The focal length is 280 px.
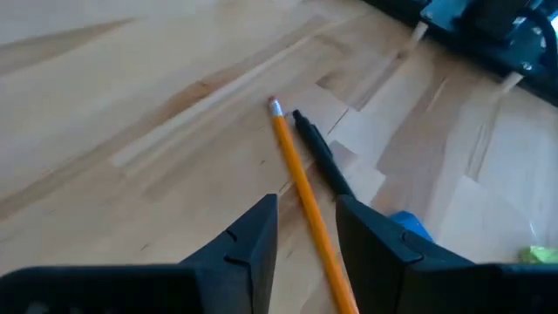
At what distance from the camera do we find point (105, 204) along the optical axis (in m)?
0.143

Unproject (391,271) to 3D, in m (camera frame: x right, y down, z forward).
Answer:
(0.025, 0.026, 0.065)

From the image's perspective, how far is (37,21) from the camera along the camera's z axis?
0.209m

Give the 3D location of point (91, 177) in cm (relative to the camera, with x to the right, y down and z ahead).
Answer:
(-10.3, 1.0, 15.0)

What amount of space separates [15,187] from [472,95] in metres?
0.350

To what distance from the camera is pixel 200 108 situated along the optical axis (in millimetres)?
193

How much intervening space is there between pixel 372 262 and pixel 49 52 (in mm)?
243

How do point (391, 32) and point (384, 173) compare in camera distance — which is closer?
point (384, 173)

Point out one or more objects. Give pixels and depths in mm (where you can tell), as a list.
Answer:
- orange pencil (307,205): 164 mm
- dark pen (322,157): 183 mm
- small blue block (408,224)

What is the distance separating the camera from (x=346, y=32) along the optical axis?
0.291 metres

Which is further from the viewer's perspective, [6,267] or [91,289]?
[6,267]

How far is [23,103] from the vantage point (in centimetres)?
16.7

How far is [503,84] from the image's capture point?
0.291 metres

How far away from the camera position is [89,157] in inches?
6.14

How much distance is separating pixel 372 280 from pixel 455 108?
23.4cm

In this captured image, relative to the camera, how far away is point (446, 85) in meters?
0.272

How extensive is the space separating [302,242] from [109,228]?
97mm

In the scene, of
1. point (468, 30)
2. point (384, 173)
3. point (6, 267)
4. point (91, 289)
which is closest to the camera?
point (91, 289)
